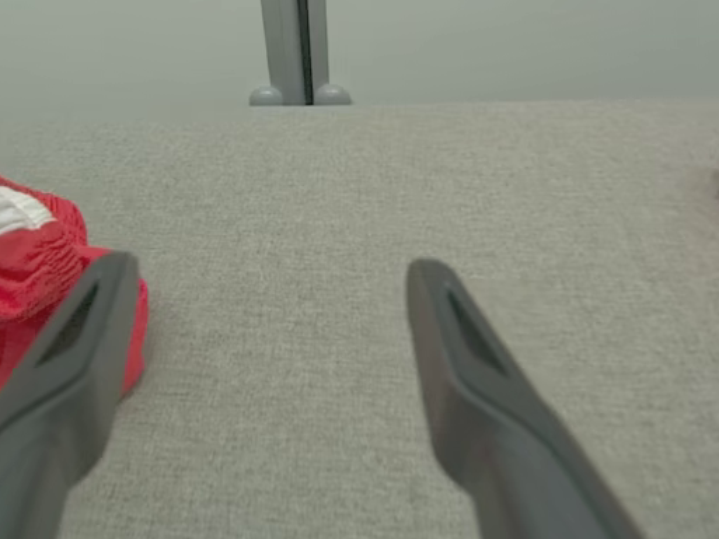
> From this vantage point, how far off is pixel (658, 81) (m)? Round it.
0.68m
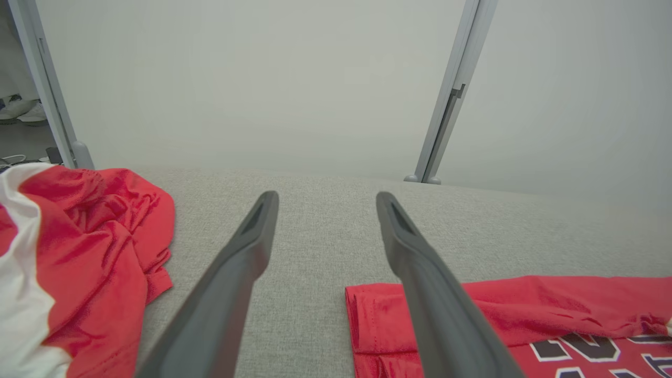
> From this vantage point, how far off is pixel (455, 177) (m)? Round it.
0.75m
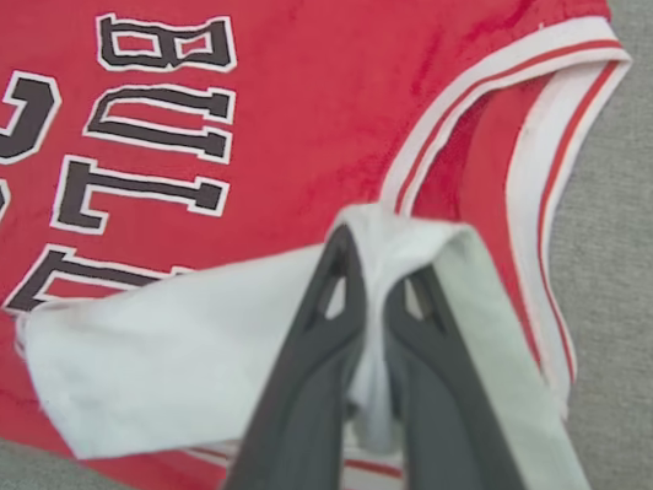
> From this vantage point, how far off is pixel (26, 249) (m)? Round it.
0.22m
